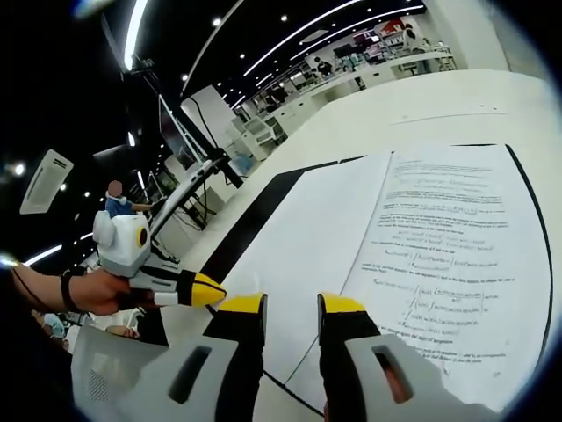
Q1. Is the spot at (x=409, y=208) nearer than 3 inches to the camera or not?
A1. No

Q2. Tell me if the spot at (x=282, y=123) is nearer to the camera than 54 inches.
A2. No

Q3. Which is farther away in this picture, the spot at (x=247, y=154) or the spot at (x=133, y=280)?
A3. The spot at (x=247, y=154)

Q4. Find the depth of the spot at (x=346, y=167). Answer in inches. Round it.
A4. Roughly 11 inches

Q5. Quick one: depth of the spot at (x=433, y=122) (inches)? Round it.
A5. Roughly 9 inches

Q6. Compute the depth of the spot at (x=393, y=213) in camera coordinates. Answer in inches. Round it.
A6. Roughly 6 inches

